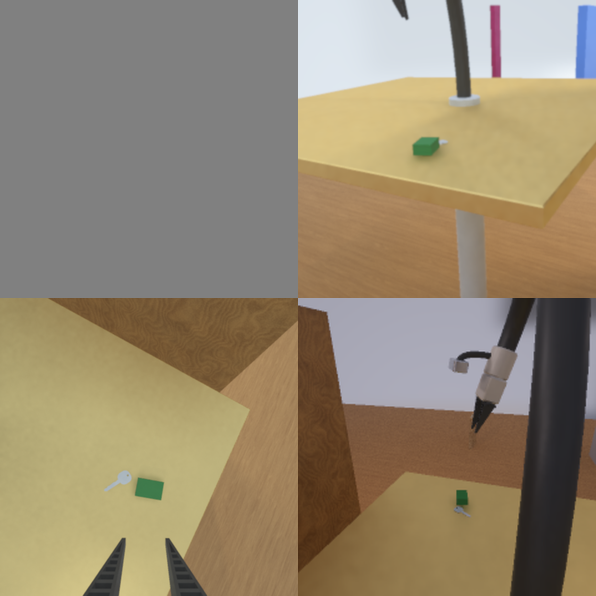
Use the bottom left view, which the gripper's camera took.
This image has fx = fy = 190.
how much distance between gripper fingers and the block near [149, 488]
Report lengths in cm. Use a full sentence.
The separation between the fingertips and the block near [149, 488] measures 20.3 centimetres.
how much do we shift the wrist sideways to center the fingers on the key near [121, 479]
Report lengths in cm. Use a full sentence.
The lateral offset of the key near [121, 479] from the gripper fingertips is 4.7 centimetres left.
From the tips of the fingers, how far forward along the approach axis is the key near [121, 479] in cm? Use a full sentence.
The approach depth from the fingertips to the key near [121, 479] is about 21.5 centimetres.
